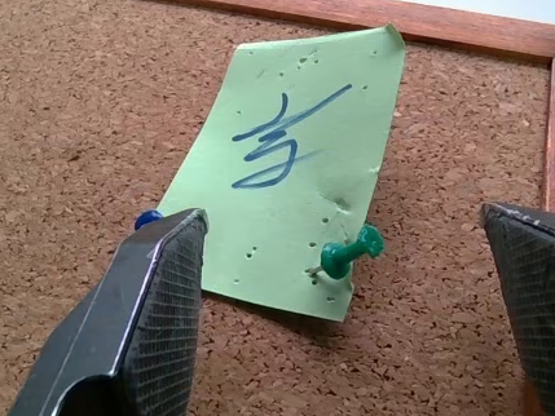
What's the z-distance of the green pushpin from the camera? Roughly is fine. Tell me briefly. It's about 10 centimeters away.
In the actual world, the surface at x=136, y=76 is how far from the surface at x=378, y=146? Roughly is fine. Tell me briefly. approx 8 centimeters
